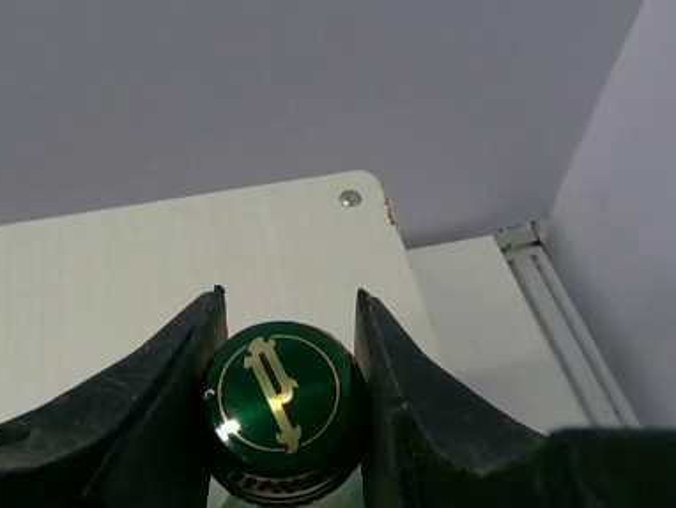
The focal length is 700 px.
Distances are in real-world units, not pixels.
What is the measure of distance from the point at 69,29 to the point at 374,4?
0.745 ft

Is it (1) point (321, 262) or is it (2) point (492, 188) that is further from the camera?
(2) point (492, 188)

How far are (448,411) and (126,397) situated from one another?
0.132 ft

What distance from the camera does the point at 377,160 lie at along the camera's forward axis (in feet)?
2.232

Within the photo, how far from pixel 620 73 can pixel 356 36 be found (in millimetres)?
275

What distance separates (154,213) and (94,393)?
0.295m

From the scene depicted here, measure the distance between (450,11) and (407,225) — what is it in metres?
0.278

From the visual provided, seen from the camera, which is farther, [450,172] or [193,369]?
[450,172]

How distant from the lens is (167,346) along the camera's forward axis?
109 mm

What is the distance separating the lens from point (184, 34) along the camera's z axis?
0.506m

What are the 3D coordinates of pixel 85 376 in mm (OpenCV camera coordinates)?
(-115, 56, 315)

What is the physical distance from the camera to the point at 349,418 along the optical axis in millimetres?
111

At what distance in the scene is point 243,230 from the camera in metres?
0.370

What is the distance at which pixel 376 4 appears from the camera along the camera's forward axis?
0.532 metres

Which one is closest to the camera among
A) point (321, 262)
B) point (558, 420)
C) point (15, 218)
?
point (321, 262)

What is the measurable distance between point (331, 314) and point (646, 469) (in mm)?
308

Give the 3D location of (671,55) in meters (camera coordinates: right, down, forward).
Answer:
(0.284, -0.169, 0.591)

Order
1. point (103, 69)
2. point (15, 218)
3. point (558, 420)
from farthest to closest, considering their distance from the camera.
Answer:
point (558, 420) → point (15, 218) → point (103, 69)

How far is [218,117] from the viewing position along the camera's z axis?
58.0cm

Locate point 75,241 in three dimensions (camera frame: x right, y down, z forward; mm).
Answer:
(-138, -7, 360)

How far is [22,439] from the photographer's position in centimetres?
7.2

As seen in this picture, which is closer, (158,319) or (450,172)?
(158,319)

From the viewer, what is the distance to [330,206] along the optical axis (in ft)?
1.250
